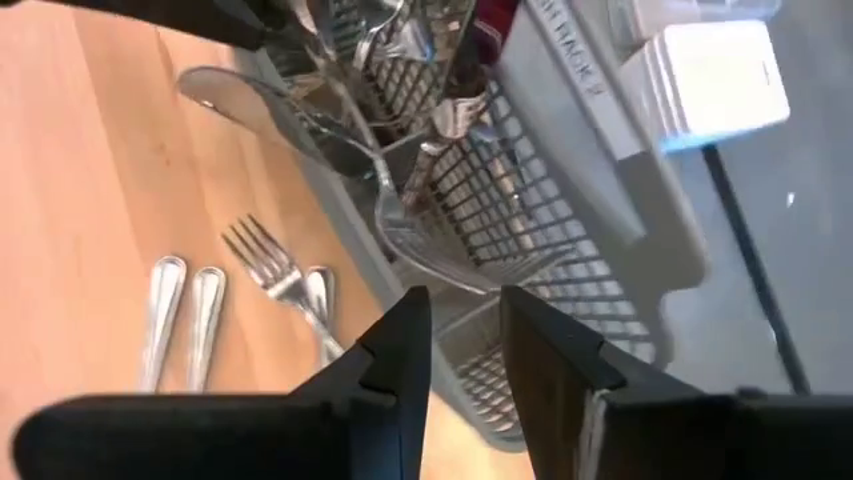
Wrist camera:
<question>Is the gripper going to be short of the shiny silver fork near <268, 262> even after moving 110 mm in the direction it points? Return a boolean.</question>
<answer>true</answer>
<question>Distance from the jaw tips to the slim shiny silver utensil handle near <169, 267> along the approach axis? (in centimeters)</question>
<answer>17.0 cm</answer>
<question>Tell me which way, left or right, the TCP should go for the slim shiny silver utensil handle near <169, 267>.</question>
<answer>left</answer>
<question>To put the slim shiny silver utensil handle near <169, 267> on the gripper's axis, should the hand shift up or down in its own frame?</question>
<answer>down</answer>
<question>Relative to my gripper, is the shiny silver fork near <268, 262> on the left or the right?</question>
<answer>left</answer>
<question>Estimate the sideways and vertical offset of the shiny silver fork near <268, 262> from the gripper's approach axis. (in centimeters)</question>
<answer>left by 12.5 cm, then down by 6.9 cm</answer>
